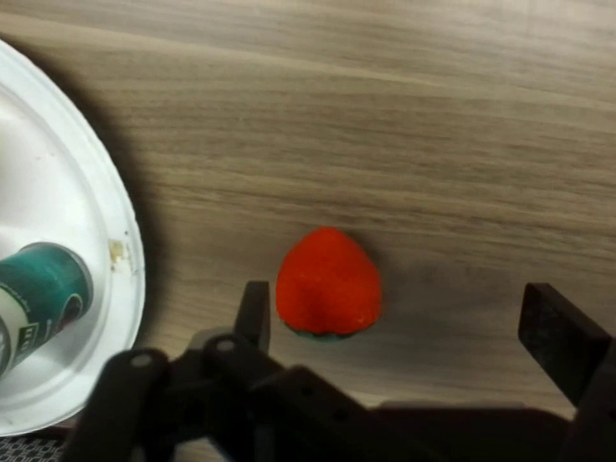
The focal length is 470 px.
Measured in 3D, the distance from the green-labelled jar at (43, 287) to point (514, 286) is 214 mm.
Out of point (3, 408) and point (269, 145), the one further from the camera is point (3, 408).
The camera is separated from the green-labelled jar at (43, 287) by 211 mm.
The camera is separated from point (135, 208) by 229 mm.
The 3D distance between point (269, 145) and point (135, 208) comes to 74 mm.
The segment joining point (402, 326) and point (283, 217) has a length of 79 mm.
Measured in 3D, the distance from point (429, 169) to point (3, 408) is 254 mm.
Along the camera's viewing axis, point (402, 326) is 231 mm out.
